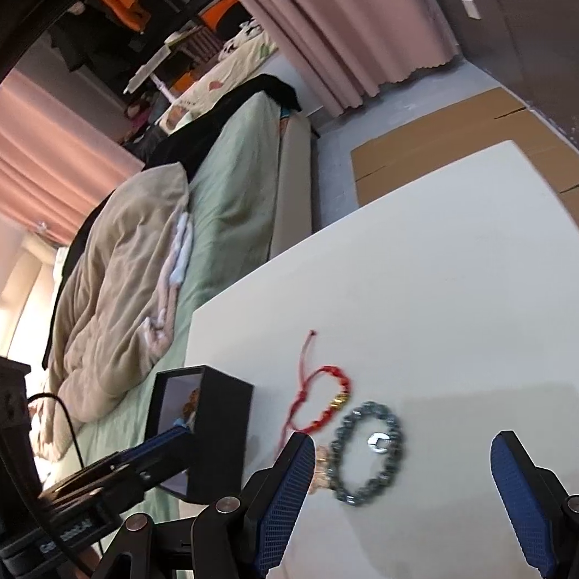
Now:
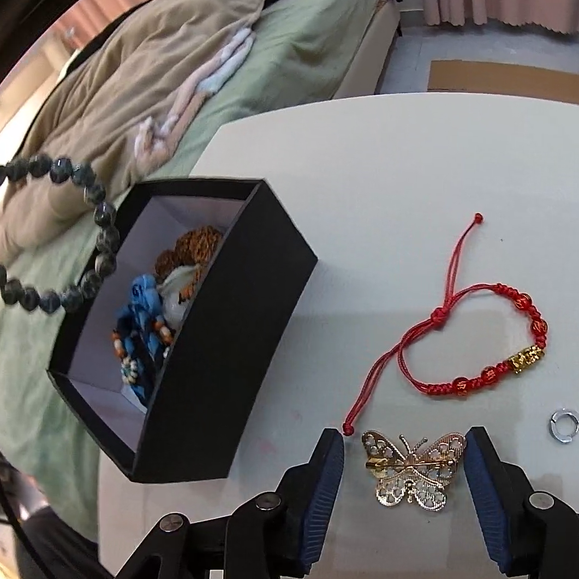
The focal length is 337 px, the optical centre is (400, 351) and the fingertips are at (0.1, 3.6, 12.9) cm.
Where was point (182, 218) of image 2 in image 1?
[187, 384]
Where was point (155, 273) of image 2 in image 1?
[183, 416]
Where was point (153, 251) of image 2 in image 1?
[180, 404]
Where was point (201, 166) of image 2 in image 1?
[190, 346]
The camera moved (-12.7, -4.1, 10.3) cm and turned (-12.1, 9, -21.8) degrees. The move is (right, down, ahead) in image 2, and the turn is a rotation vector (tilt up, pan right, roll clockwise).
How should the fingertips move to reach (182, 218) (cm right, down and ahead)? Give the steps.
Same point in image 1: (187, 384)
Lens distortion: too large to triangulate
Depth by eye: about 15.3 cm
Right of the camera: about -12.6 cm
Down from the camera: about -7.7 cm
Offset = (right, down, depth) - fingertips = (-12.6, -7.7, 15.3) - (0.1, 3.6, 12.9) = (-12.7, -11.3, 2.4) cm
Between the fingers? no
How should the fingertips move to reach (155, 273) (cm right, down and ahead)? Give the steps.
Same point in image 1: (183, 416)
Lens distortion: too large to triangulate
Depth by eye: about 16.0 cm
Right of the camera: about -14.9 cm
Down from the camera: about -4.8 cm
Offset = (right, down, depth) - fingertips = (-14.9, -4.8, 16.0) - (0.1, 3.6, 12.9) = (-15.0, -8.4, 3.1) cm
Between the fingers? no
